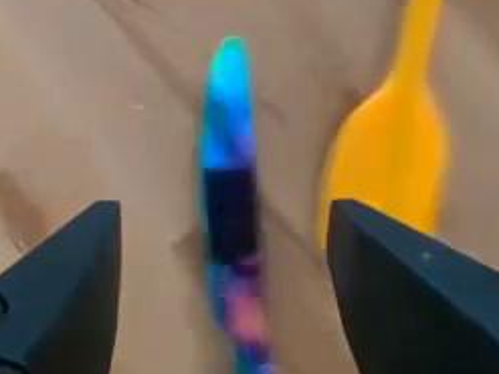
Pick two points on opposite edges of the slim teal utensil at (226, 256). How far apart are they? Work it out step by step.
Real size ≈ 1.9 cm
Edge pixels: (207, 258), (260, 255)
Size in the image = √((260 − 207)² + (258 − 255)²) = 53 px
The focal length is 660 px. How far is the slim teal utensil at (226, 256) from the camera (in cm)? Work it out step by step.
Distance from the camera = focal length × real size / size in the image = 660 × 1.9 / 53 = 23.7 cm
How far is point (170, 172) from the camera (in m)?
0.249
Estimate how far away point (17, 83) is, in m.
0.257
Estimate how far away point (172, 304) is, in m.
0.249
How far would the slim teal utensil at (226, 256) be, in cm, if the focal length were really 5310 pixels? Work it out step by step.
Distance from the camera = focal length × real size / size in the image = 5310 × 1.9 / 53 = 190.4 cm
